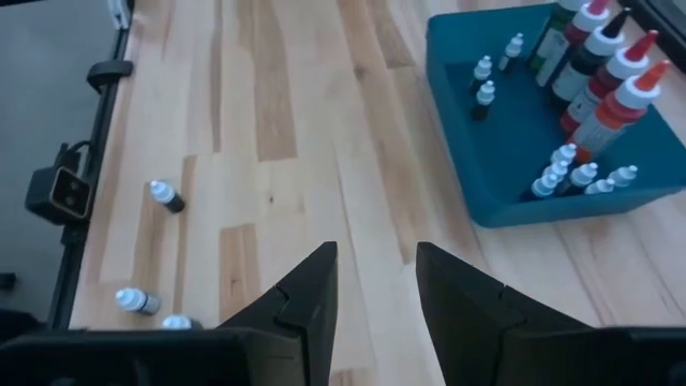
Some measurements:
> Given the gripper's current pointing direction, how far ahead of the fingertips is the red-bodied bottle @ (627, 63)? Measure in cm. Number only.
23.9
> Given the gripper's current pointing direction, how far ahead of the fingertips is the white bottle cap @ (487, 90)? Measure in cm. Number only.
29.8
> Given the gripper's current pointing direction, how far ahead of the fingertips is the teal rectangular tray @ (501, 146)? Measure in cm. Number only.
29.4
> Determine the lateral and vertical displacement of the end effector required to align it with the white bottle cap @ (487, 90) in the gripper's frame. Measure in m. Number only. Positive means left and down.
[-0.145, -0.030]
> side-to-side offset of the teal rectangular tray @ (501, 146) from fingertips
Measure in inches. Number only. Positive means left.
-6.6
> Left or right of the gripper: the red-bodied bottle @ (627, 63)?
right
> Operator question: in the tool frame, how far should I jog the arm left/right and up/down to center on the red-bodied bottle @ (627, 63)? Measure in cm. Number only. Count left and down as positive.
[-24.6, -5.8]
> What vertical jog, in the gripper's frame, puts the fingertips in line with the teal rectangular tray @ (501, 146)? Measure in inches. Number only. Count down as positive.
1.2
